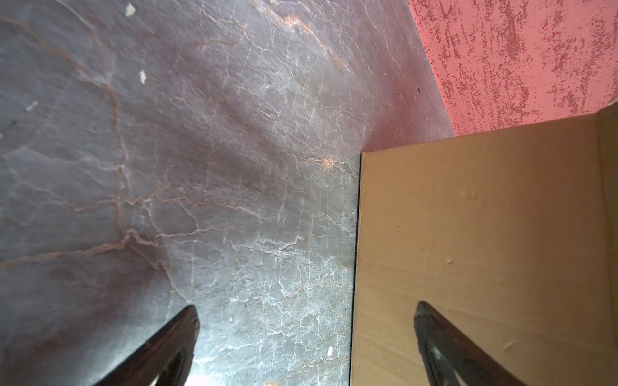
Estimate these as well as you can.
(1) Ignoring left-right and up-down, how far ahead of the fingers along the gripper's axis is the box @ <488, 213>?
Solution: 6.3 cm
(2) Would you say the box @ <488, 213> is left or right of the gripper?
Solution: Right
